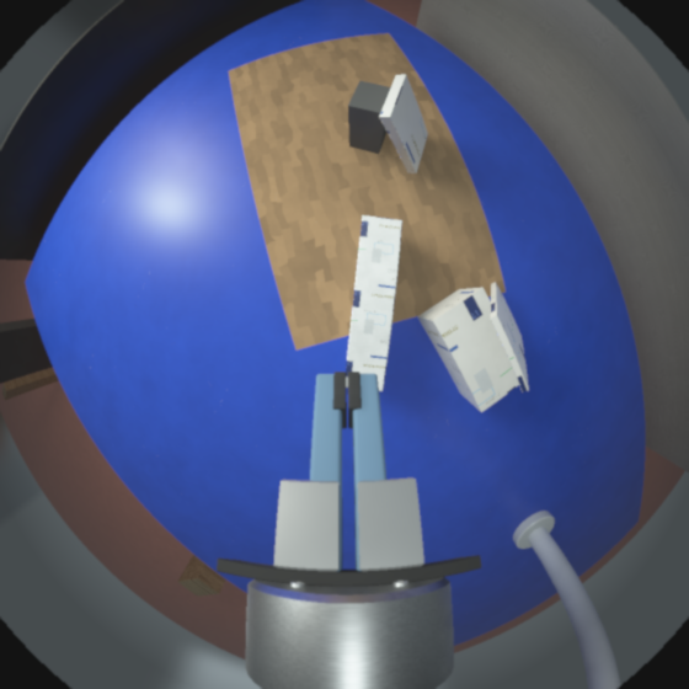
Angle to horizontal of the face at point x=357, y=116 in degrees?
90 deg
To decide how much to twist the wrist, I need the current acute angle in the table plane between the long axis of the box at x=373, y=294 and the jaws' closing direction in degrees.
83 deg
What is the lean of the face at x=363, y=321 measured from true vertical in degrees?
90 deg
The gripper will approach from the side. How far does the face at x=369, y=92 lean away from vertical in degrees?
90 deg
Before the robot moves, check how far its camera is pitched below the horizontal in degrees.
81 deg
